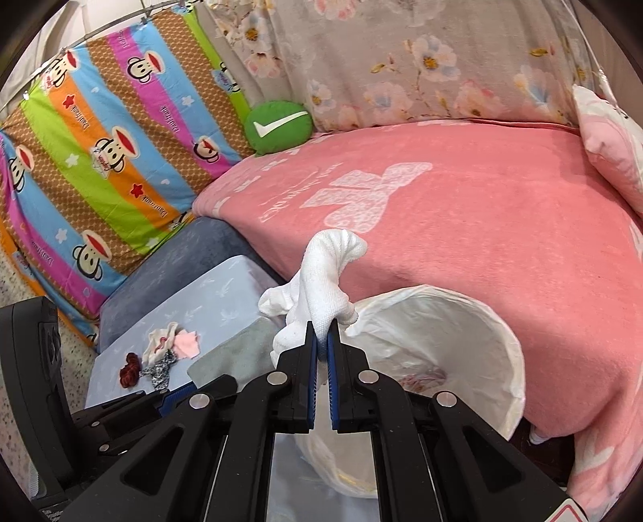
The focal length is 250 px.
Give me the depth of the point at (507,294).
22.1 cm
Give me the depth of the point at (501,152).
41.2 cm
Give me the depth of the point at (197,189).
105.1 cm
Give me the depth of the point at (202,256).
79.4 cm
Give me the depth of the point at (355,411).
6.9 cm
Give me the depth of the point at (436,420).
6.1 cm
